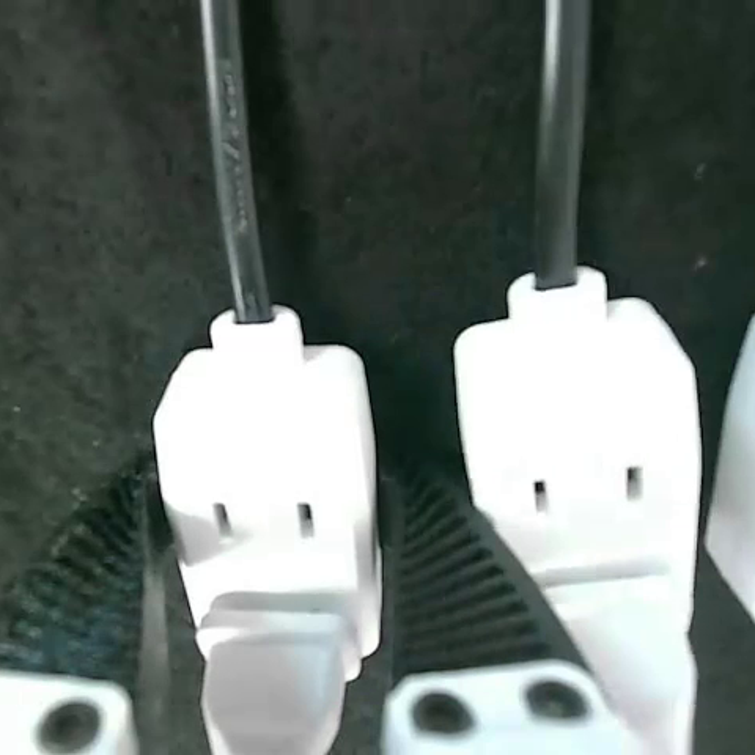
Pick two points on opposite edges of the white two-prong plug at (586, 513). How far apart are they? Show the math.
Real span ≈ 2.8 cm
Opposite edges: (491, 520), (697, 505)
Span in the image = √((697 − 491)² + (520 − 505)²) = 207 px
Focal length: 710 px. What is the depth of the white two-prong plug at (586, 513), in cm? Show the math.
Distance = focal length × real span / span in the image = 710 × 2.8 / 207 = 9.6 cm
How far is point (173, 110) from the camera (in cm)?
9.1
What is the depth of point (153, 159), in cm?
9.2
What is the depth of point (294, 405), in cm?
9.6
